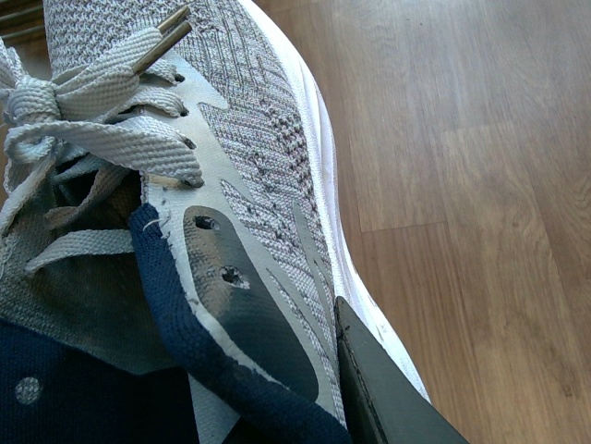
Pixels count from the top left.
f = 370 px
Query: How far apart are the spot at pixel column 424, row 302 and the spot at pixel column 446, row 339 in real space, point to point? Reply in plain English.
Result: The actual distance between the spot at pixel column 424, row 302 and the spot at pixel column 446, row 339 is close to 5 centimetres.
Query: Checking: how far is the spot at pixel column 281, row 390 from my camera right now? Reply in plain English.
Result: The spot at pixel column 281, row 390 lies at roughly 6 centimetres from the camera.
Query: I want to know how far the spot at pixel column 269, row 158 is from the camera. Reply in plain English.
Result: From where the picture was taken, the spot at pixel column 269, row 158 is about 10 centimetres away.
